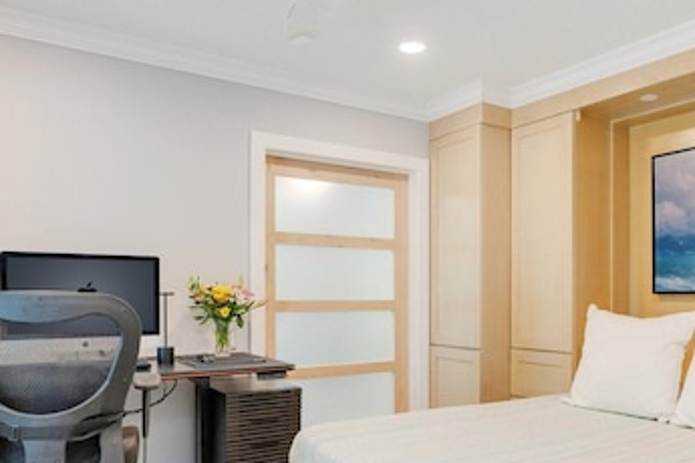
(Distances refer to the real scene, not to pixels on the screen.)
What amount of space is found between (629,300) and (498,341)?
0.90 m

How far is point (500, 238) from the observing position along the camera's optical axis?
4068 mm

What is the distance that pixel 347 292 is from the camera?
4294 mm

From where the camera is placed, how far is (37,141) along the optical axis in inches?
134

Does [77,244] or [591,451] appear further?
[77,244]

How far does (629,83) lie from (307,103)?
2.01m

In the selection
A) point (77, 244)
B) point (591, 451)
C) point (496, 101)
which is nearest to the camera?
point (591, 451)

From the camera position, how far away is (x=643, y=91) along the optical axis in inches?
132

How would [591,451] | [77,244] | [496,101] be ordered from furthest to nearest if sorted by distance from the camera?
[496,101], [77,244], [591,451]

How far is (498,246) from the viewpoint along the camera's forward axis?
4051 mm

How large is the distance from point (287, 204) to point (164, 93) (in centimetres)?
97

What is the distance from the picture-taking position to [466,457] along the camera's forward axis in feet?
6.67

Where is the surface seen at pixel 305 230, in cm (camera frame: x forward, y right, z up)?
(420, -27, -1)

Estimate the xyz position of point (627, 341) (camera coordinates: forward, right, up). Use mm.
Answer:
(2887, 1433, -556)

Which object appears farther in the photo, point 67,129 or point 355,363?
point 355,363

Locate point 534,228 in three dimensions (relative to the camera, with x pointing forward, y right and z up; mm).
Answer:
(3919, 1252, 18)

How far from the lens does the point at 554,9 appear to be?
117 inches

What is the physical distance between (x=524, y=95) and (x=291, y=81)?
1.54 m

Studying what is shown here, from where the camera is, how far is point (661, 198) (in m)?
3.57

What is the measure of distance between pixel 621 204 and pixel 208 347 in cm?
276

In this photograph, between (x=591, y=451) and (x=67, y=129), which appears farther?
(x=67, y=129)

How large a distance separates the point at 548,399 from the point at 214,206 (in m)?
2.25

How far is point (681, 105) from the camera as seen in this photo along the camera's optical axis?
11.4 feet
